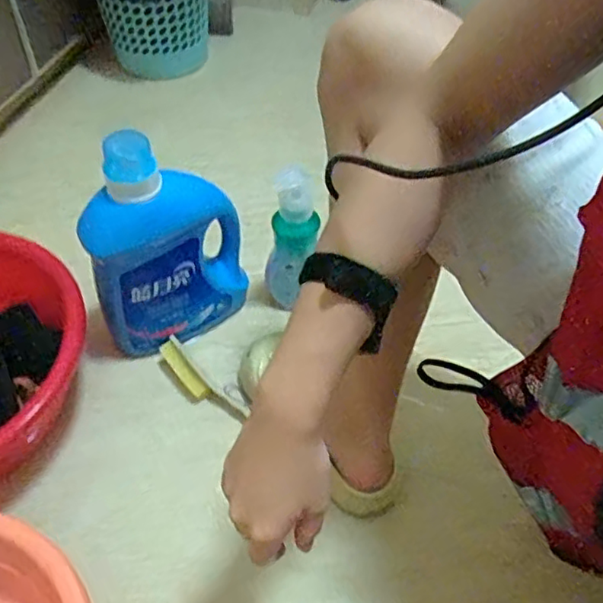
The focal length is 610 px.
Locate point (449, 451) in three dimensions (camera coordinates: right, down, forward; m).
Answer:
(0.169, 0.171, 0.693)

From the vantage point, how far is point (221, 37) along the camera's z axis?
4.324 feet

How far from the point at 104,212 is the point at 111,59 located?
65.1cm

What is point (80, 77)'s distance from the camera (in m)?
1.179

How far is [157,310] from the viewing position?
74.8 cm

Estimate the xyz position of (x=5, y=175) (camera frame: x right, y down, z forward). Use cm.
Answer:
(-54.0, -23.0, 110.5)

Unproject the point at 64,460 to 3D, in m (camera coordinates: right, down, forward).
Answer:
(-0.278, 0.186, 0.711)

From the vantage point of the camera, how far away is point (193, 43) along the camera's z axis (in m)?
1.188

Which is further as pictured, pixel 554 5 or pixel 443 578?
pixel 443 578

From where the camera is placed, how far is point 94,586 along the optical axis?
2.049 feet

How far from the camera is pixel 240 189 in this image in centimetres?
144.5

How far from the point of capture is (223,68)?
137.3 centimetres

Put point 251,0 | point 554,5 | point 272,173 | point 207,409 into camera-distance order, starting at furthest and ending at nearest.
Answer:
point 272,173 → point 251,0 → point 207,409 → point 554,5

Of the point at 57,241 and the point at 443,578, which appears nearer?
the point at 443,578

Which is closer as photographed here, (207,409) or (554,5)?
(554,5)

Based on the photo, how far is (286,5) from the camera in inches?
55.84

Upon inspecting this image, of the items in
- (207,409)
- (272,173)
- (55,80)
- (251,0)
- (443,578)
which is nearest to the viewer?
(443,578)

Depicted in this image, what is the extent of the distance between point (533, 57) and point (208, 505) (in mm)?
549

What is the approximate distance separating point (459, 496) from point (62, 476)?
45.3cm

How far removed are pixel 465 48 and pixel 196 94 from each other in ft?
3.483

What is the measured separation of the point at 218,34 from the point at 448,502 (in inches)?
42.51

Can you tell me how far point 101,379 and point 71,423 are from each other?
0.067 metres

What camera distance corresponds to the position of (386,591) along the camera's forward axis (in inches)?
25.46
